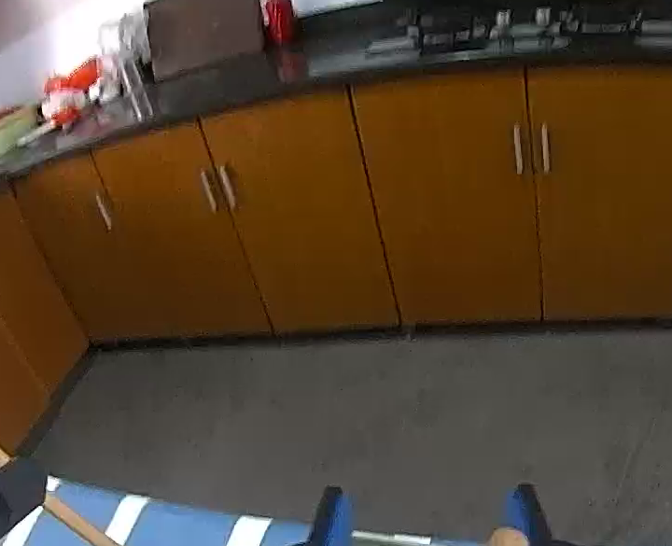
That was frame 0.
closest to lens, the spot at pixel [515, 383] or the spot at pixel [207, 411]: The spot at pixel [515, 383].
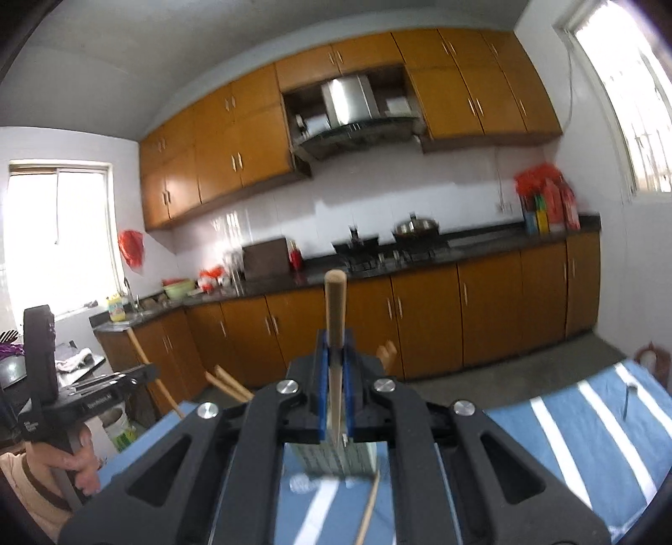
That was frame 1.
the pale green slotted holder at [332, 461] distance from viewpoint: 1 foot.
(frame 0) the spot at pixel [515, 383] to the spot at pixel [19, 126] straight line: 6 feet.
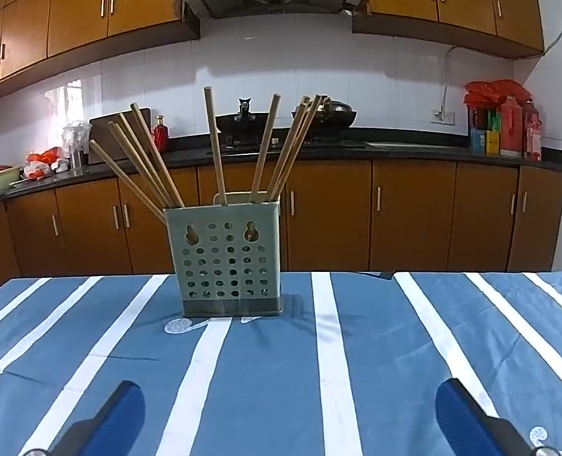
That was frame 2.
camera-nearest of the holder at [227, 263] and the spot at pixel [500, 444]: The spot at pixel [500, 444].
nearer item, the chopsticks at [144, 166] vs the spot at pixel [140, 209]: The chopsticks at [144, 166].
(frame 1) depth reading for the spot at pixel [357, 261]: 5 feet.
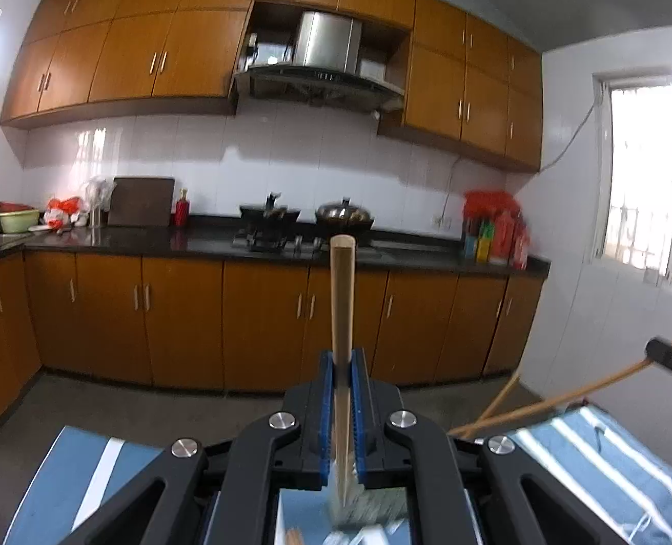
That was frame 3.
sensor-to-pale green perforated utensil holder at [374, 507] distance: 1 foot.
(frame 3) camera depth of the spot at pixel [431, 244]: 7 feet.
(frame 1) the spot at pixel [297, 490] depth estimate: 1 foot.
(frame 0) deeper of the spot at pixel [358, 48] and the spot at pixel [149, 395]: The spot at pixel [149, 395].
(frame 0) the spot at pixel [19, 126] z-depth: 6 feet.
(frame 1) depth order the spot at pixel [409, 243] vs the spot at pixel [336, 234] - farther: The spot at pixel [336, 234].
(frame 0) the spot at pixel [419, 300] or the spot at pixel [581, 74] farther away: The spot at pixel [419, 300].
